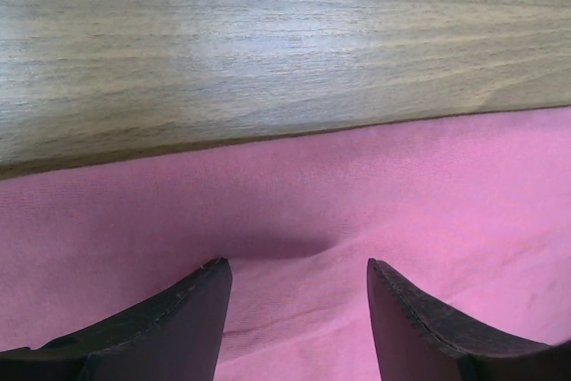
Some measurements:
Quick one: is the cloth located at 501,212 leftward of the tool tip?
No

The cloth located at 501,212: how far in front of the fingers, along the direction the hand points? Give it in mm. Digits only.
62

